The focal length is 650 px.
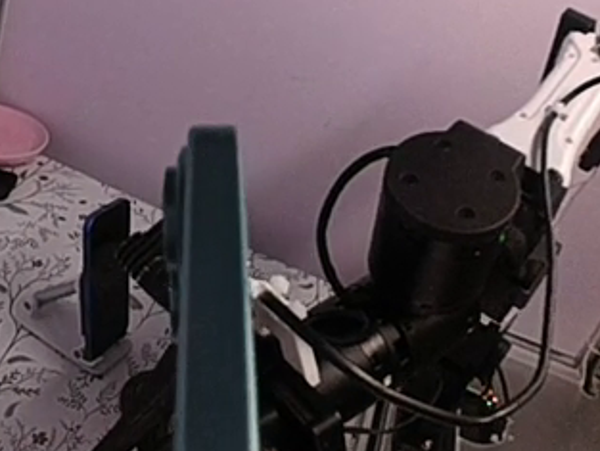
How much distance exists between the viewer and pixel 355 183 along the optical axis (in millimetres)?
875

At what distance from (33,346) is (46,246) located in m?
0.17

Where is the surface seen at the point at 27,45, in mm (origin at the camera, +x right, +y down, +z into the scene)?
(-413, -272, 908)

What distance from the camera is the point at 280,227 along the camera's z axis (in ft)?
3.04

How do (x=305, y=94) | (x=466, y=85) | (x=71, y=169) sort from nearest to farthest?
(x=466, y=85) → (x=305, y=94) → (x=71, y=169)

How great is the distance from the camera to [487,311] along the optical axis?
13.36 inches

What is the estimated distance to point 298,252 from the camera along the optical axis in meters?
0.93

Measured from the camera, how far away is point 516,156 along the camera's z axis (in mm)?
275

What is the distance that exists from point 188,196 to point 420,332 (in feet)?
0.76

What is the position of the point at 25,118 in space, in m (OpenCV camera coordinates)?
(-0.421, -0.162, 0.934)

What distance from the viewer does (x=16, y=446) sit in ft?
1.61

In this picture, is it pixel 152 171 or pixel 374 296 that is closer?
pixel 374 296

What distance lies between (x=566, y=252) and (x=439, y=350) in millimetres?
607

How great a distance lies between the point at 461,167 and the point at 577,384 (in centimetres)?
73.1

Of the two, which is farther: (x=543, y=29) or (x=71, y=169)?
(x=71, y=169)

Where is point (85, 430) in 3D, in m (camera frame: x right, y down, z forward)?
(-0.183, 0.184, 0.534)

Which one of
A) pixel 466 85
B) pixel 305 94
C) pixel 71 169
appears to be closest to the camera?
pixel 466 85

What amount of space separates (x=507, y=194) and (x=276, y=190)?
2.155 feet

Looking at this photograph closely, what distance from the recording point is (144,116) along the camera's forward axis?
909 millimetres

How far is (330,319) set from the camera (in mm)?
303

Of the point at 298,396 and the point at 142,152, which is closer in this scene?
the point at 298,396

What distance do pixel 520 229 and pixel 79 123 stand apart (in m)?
0.77

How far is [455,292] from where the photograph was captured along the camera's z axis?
0.895 feet
